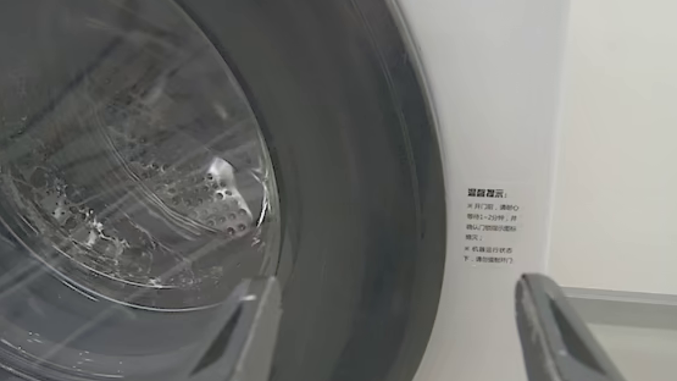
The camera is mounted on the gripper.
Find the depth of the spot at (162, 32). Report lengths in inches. The depth is 15.1 inches.
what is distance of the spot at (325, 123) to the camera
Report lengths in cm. 32.0 centimeters, roughly.
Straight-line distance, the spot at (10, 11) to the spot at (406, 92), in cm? approx 26.2 centimeters
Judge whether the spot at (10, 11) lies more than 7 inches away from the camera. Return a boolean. true
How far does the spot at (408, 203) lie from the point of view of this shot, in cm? Close to 30.9 centimeters.
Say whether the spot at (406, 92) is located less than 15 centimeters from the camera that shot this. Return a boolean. false
